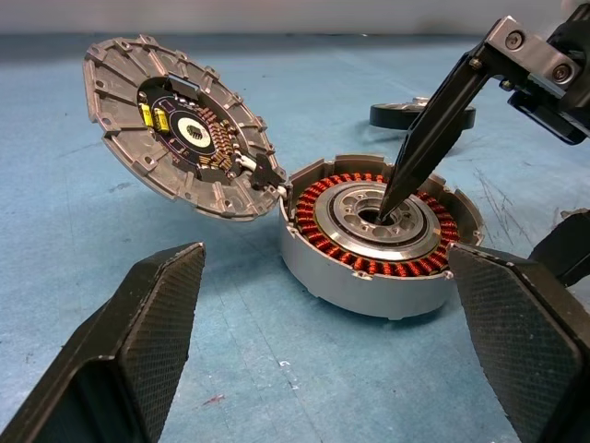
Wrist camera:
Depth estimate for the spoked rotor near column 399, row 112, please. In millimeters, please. Looks like 282 millimeters.
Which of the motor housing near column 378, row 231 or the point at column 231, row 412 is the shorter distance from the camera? Going with the point at column 231, row 412.
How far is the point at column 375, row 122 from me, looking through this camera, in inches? It's roughly 11.7 inches from the lens.
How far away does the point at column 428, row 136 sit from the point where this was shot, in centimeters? The depth is 15.2 centimeters.
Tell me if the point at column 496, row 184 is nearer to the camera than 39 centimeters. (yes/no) yes
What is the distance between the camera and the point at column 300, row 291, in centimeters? Approximately 17.5 centimeters.
